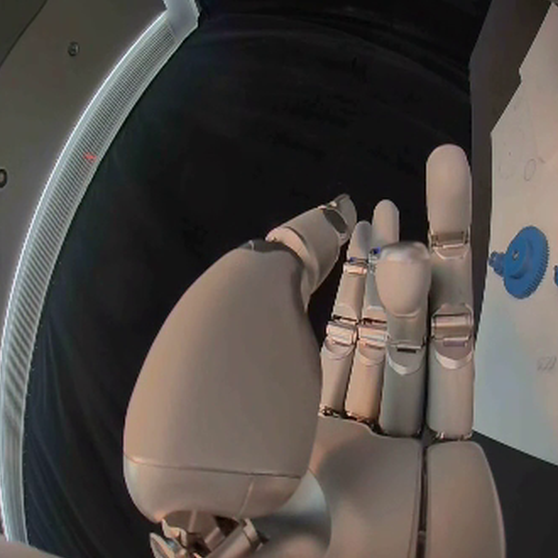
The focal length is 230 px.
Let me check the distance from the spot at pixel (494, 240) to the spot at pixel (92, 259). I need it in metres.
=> 1.273 metres.
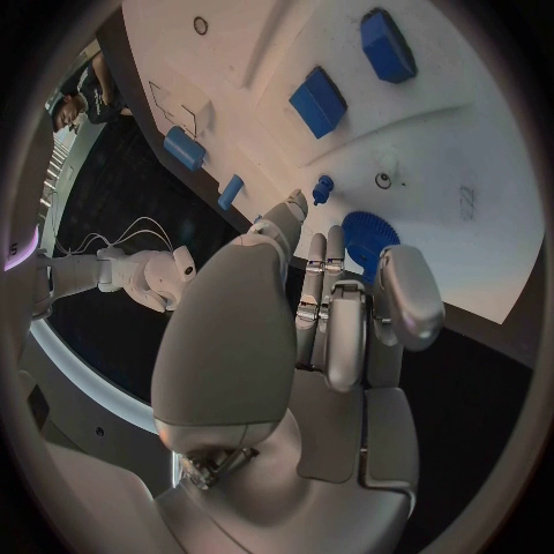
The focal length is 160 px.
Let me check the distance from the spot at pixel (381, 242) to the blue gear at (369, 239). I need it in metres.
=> 0.010 metres.
